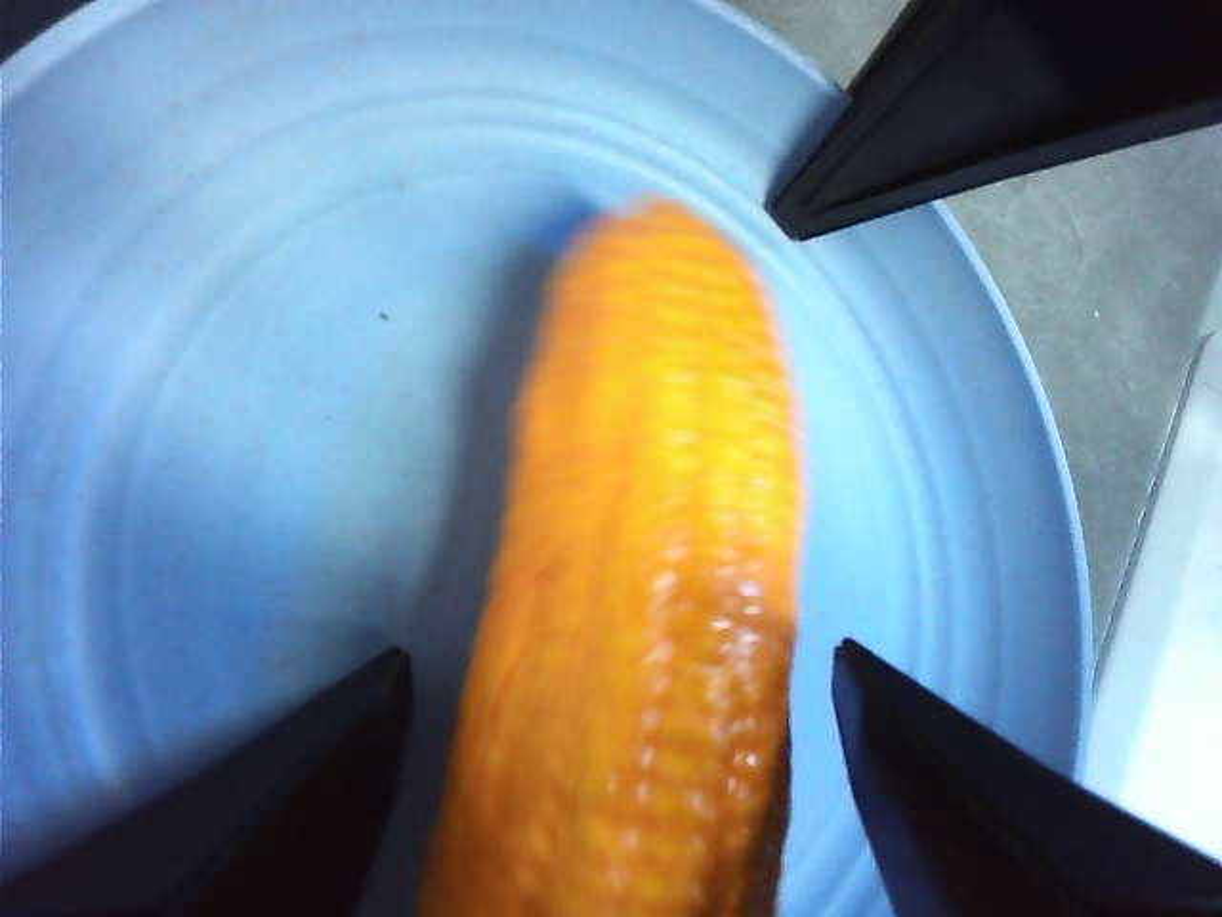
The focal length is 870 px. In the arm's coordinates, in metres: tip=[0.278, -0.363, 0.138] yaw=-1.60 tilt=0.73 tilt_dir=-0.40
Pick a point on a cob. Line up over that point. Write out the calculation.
Cob: pixel (650, 629)
Spot straight below the gripper: (632, 668)
Offset right in the image ≈ -0.003 m
Offset up in the image ≈ 0.004 m
Image right, in the arm's axes = (cos(yaw), sin(yaw)) = (cos(-1.60), sin(-1.60)) = (-0.029, -1.000)
Image up, in the arm's axes = (-sin(yaw), cos(yaw)) = (1.000, -0.029)
Move = offset right × image right + offset up × image up = -0.003 × (-0.029, -1.000) + 0.004 × (1.000, -0.029) = (0.004, 0.003) m
New position = tip + move = (0.278, -0.363) + (0.004, 0.003) = (0.282, -0.360) m
Length of the move = √(0.004² + 0.003²) = 0.005 m
Lined up to begin with (within 0.02 m)? 0.005 < 0.02, so yes
